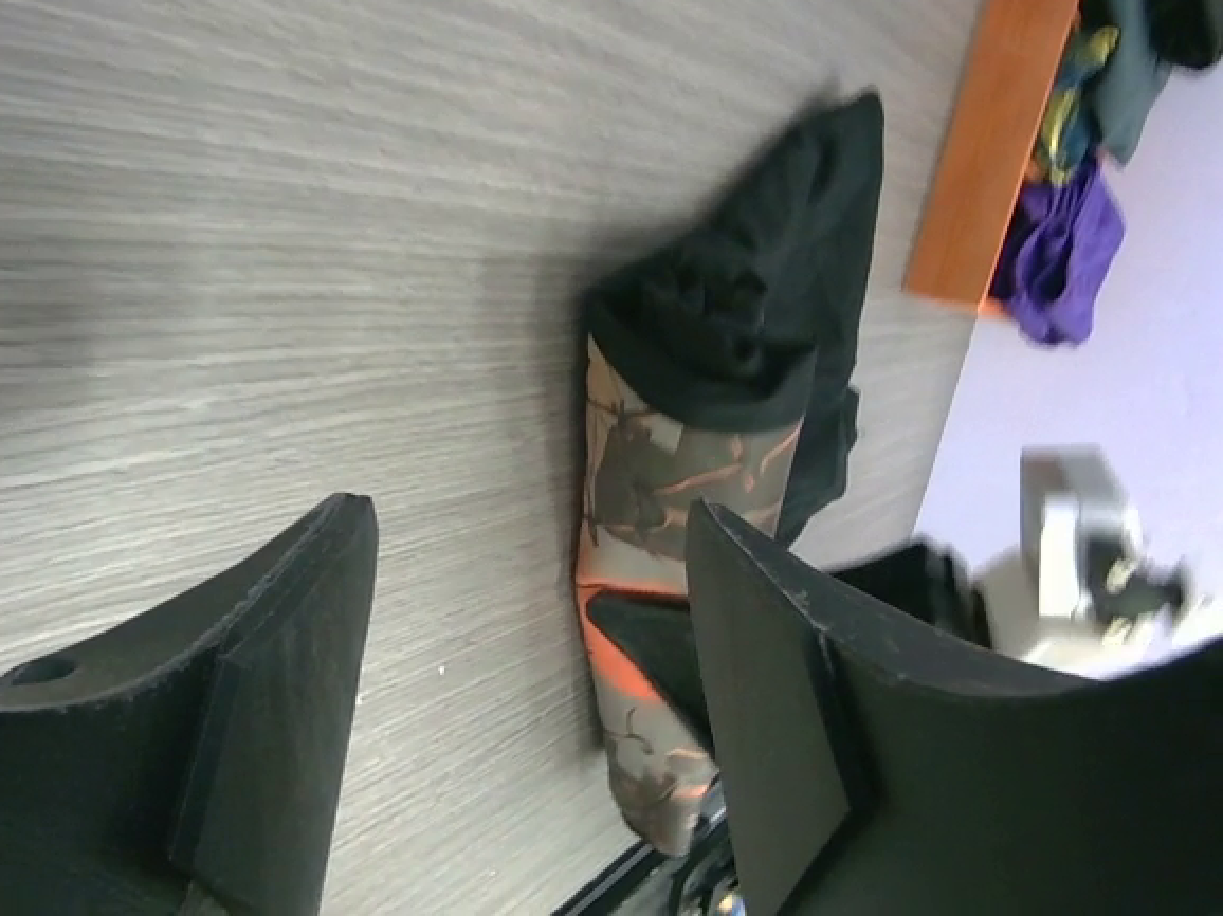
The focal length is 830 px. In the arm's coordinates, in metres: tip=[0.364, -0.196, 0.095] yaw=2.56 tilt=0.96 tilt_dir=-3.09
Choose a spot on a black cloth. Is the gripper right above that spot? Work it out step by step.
Black cloth: at (707, 324)
Going straight down, the gripper lands at: (273, 407)
Offset right in the picture ≈ 0.115 m
Offset up in the picture ≈ 0.005 m
Picture right, in the arm's axes = (cos(yaw), sin(yaw)) = (cos(2.56), sin(2.56)) = (-0.836, 0.549)
Picture up, in the arm's axes = (-sin(yaw), cos(yaw)) = (-0.549, -0.836)
Move = offset right × picture right + offset up × picture up = 0.115 × (-0.836, 0.549) + 0.005 × (-0.549, -0.836) = (-0.099, 0.059) m
Goal = tip + move = (0.364, -0.196) + (-0.099, 0.059) = (0.265, -0.137) m
Length of the move = √((-0.099)² + 0.059²) = 0.115 m
Lined up (within 0.02 m)? 0.115 ≥ 0.02, so no
